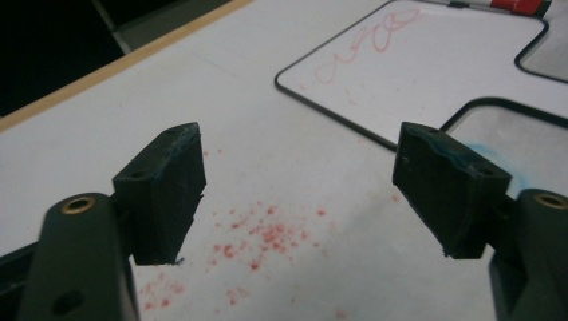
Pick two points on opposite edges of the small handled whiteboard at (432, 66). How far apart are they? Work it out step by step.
Physical span ≈ 19.3 cm
Endpoints: (287, 89), (517, 53)
Apparent span = √((517 - 287)² + (89 - 53)²) = 233 px
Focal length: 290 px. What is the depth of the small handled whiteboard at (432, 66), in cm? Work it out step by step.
Distance = focal length · physical span / apparent span = 290 · 19.3 / 233 = 24.0 cm
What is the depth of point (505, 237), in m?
0.07
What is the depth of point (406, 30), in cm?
29.4
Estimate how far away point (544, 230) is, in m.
0.06
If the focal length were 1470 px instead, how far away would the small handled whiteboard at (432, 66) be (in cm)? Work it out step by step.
Distance = focal length · physical span / apparent span = 1470 · 19.3 / 233 = 121.8 cm
